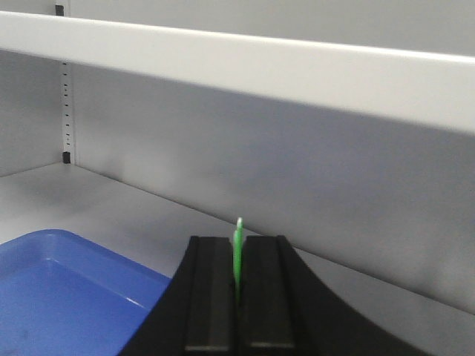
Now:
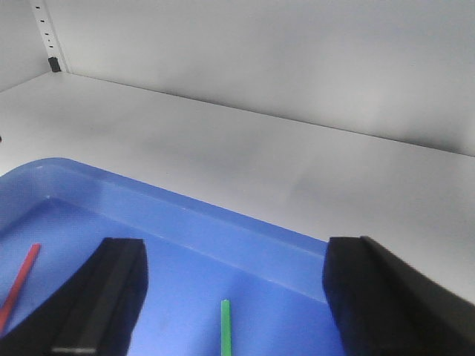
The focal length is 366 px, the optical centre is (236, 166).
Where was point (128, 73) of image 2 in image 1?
[124, 173]
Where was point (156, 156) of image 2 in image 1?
[133, 240]
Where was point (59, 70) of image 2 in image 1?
[68, 162]
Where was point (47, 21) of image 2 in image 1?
[71, 125]
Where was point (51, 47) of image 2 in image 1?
[68, 144]
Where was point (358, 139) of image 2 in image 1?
hidden
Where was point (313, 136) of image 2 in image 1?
hidden
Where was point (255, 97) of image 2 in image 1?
[218, 206]
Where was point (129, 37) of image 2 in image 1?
[131, 148]
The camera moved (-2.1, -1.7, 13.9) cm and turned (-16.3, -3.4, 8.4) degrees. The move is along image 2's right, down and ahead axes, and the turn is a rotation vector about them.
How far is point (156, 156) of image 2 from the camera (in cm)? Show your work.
Same point in image 1: (133, 240)
Lens distortion: small
Without the rotation = (133, 240) rotated by (16.3, 3.4, -8.4) degrees = (162, 147)
Parallax in y = 147 - 156 = -9 px, too small to triangulate
Depth: about 39.2 cm
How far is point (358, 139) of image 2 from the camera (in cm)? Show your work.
Same point in image 1: hidden, so can't triangulate
Depth: about 39.9 cm
